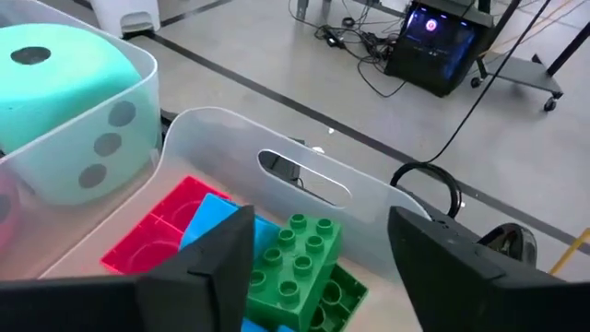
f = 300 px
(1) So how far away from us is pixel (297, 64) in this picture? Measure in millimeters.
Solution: I'd say 1843 millimeters.
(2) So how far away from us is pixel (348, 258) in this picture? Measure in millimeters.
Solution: I'd say 189 millimeters.
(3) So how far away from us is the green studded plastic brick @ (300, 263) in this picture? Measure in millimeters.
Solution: I'd say 141 millimeters.
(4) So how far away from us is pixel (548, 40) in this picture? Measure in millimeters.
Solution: I'd say 2788 millimeters.
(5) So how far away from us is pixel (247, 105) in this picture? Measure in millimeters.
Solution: I'd say 1524 millimeters.
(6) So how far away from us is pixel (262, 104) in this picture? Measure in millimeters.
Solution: I'd say 1548 millimeters.
